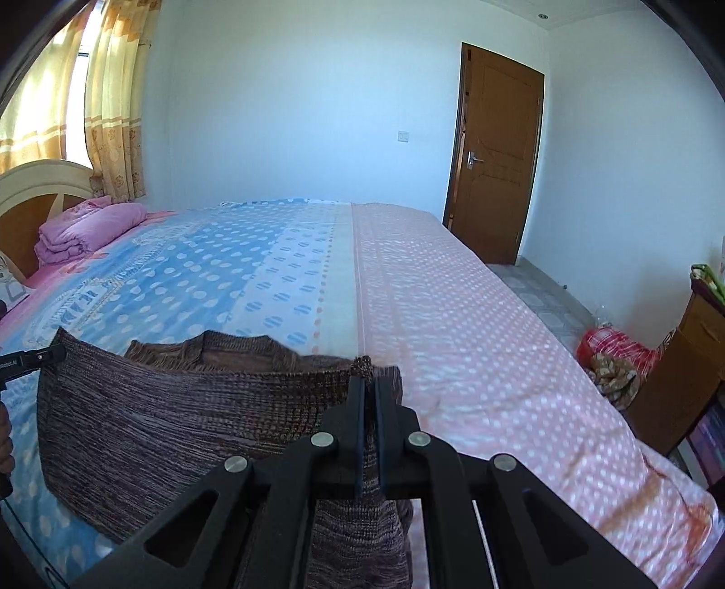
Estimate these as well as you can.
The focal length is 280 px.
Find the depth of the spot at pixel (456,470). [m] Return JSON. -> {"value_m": 0.06}
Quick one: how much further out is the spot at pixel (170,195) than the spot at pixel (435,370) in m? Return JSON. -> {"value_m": 1.57}
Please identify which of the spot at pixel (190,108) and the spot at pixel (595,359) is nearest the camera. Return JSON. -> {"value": "spot at pixel (595,359)"}
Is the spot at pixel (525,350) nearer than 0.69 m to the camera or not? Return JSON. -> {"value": true}
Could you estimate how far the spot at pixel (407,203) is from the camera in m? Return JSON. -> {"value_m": 2.21}
